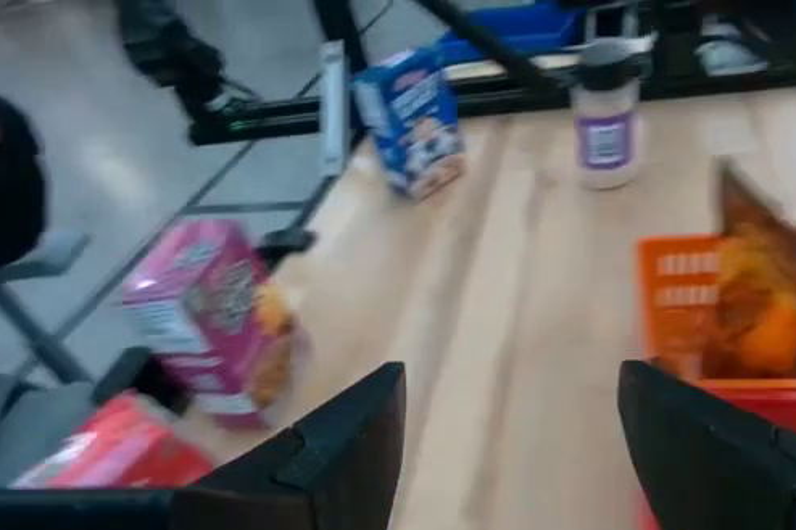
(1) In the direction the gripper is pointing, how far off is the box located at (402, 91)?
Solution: 0.384 m in the pointing direction.
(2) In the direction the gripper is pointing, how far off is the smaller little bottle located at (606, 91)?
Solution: 0.343 m in the pointing direction.
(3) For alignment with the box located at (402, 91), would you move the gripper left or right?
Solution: I'd say left.
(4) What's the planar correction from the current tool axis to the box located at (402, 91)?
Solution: To line the gripper up with the box located at (402, 91) in its own frame, it should move 0.062 m to the left and 0.062 m up.
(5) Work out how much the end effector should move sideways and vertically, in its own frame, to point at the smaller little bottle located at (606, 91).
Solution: It's 0.103 m to the right and 0.061 m up in the gripper's frame.
